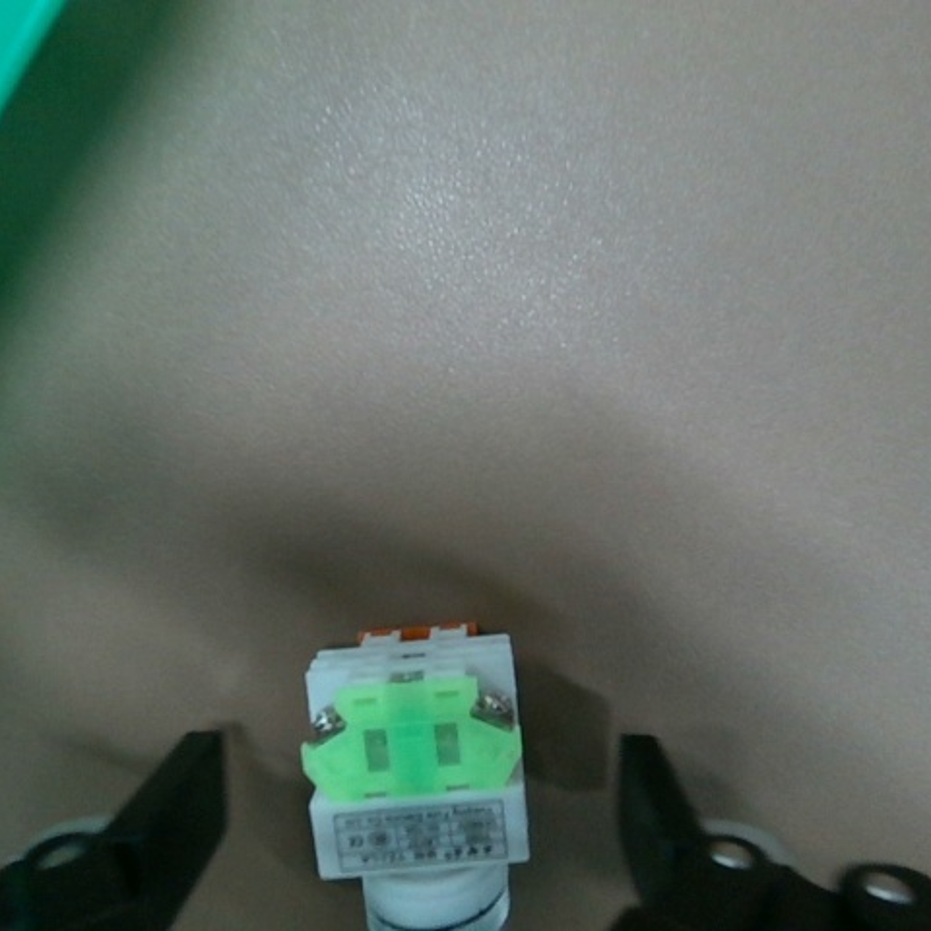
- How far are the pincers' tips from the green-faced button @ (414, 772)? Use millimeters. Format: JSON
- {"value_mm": 31}
